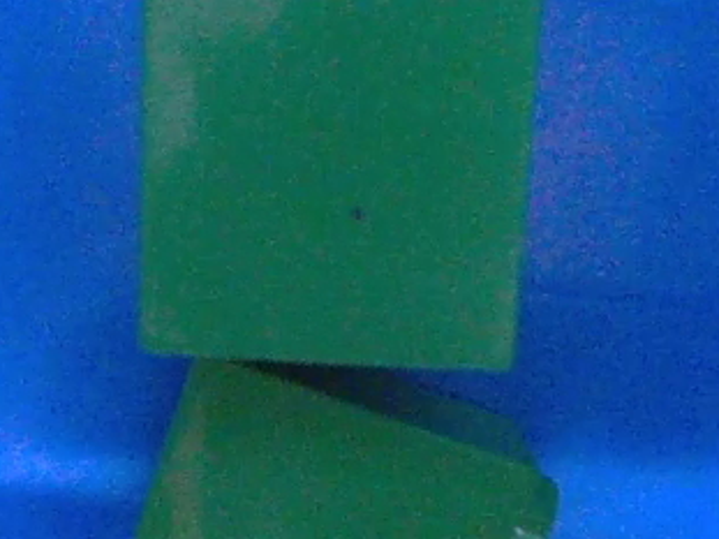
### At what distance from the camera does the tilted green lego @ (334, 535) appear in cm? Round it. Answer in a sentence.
It's roughly 9 cm from the lens.

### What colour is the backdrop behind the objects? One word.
Blue

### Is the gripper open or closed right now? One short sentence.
I can't tell, since no gripper fingers are clearly visible.

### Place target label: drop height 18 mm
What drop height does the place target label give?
18 mm

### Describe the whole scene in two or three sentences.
Two green block-like objects are seen close up against a blue background. The upper one looks roughly upright and has a small dark speck on its face, while the lower one is tilted and partly cut off by the bottom of the frame. The image is grainy and a bit blurry.

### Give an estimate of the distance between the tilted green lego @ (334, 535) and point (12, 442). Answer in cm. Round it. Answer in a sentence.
The distance is about 4 cm.

